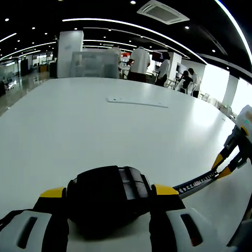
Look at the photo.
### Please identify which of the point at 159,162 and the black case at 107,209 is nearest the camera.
The black case at 107,209

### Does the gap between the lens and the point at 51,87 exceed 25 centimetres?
Yes

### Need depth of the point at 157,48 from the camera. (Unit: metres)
About 5.327 metres

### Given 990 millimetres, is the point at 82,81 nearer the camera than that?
Yes

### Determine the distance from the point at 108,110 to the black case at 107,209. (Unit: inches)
About 12.1 inches

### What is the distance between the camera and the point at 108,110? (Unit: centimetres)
About 34.6 centimetres

